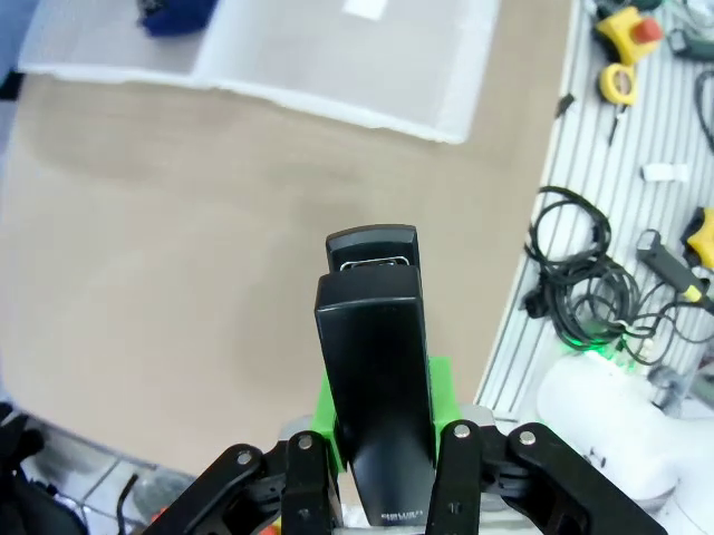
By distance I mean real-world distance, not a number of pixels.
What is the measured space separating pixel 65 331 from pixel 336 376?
0.425m

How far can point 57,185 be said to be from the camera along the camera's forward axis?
0.343 metres

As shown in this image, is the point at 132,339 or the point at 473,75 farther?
the point at 132,339

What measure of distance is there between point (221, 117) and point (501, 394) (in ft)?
1.722

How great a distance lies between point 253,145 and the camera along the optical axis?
13.95 inches

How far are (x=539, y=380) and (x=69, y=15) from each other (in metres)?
0.787

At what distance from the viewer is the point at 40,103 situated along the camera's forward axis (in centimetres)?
32.1

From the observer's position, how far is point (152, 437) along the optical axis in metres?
0.407

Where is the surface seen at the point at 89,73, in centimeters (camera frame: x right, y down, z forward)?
(-23.7, -17.7, 26.9)

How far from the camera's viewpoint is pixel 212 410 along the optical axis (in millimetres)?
404

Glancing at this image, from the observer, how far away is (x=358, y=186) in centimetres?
36.9

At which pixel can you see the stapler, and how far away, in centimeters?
(373,323), 10.3 centimeters

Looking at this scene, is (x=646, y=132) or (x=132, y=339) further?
(x=646, y=132)

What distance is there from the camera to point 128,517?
1281 millimetres

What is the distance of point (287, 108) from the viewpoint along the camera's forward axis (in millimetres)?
350

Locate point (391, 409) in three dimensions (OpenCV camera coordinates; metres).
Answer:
(0.009, 0.039, 0.111)

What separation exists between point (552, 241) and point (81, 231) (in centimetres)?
59.3

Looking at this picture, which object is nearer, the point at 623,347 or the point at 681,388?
the point at 623,347
